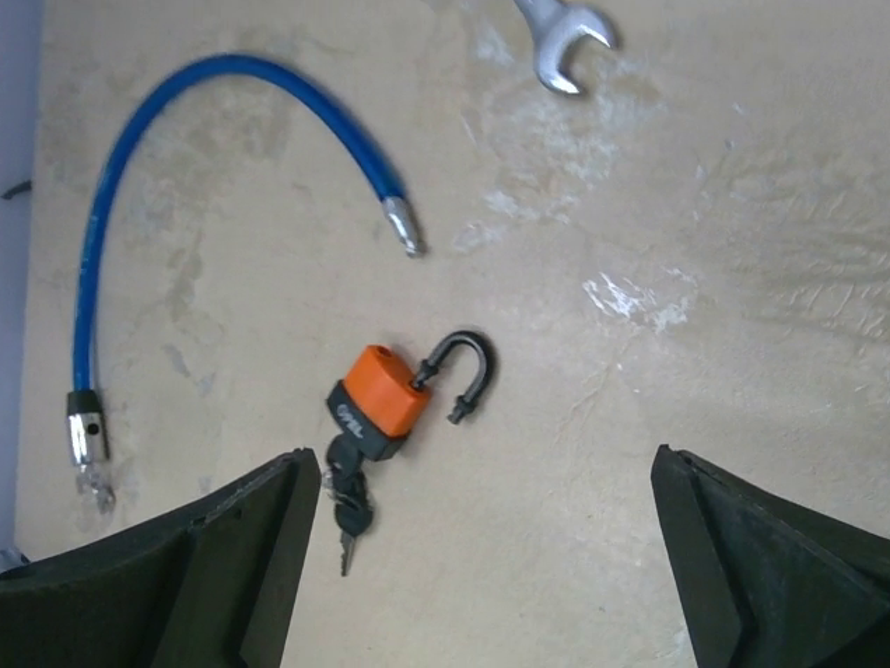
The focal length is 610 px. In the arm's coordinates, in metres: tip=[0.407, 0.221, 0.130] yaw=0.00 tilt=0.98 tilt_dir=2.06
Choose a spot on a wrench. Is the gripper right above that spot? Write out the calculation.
Wrench: at (560, 23)
Spot straight below the gripper: (654, 408)
Gap right in the image ≈ -0.037 m
Gap up in the image ≈ 0.162 m
Image right, in the arm's axes = (cos(yaw), sin(yaw)) = (cos(0.00), sin(0.00)) = (1.000, 0.000)
Image up, in the arm's axes = (-sin(yaw), cos(yaw)) = (0.000, 1.000)
Move = gap right · image right + gap up · image up = -0.037 · (1.000, 0.000) + 0.162 · (0.000, 1.000) = (-0.037, 0.162) m
Goal = tip + move = (0.407, 0.221) + (-0.037, 0.162) = (0.370, 0.383) m
Distance to move = √((-0.037)² + 0.162²) = 0.166 m
Lined up (within 0.02 m)? 0.166 ≥ 0.02, so no
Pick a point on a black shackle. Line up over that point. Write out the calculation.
Black shackle: at (465, 338)
Spot straight below the gripper: (654, 408)
Gap right in the image ≈ -0.089 m
Gap up in the image ≈ 0.029 m
Image right, in the arm's axes = (cos(yaw), sin(yaw)) = (cos(0.00), sin(0.00)) = (1.000, 0.000)
Image up, in the arm's axes = (-sin(yaw), cos(yaw)) = (0.000, 1.000)
Move = gap right · image right + gap up · image up = -0.089 · (1.000, 0.000) + 0.029 · (0.000, 1.000) = (-0.089, 0.029) m
Goal = tip + move = (0.407, 0.221) + (-0.089, 0.029) = (0.318, 0.250) m
Distance to move = √((-0.089)² + 0.029²) = 0.094 m
Lined up before the move (within 0.02 m)? 0.094 ≥ 0.02, so no
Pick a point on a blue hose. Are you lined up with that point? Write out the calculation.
Blue hose: at (230, 65)
Spot straight below the gripper: (654, 408)
Gap right in the image ≈ -0.275 m
Gap up in the image ≈ 0.206 m
Image right, in the arm's axes = (cos(yaw), sin(yaw)) = (cos(0.00), sin(0.00)) = (1.000, 0.000)
Image up, in the arm's axes = (-sin(yaw), cos(yaw)) = (0.000, 1.000)
Move = gap right · image right + gap up · image up = -0.275 · (1.000, 0.000) + 0.206 · (0.000, 1.000) = (-0.275, 0.206) m
Goal = tip + move = (0.407, 0.221) + (-0.275, 0.206) = (0.132, 0.427) m
Distance to move = √((-0.275)² + 0.206²) = 0.344 m
Lined up (within 0.02 m)? 0.344 ≥ 0.02, so no
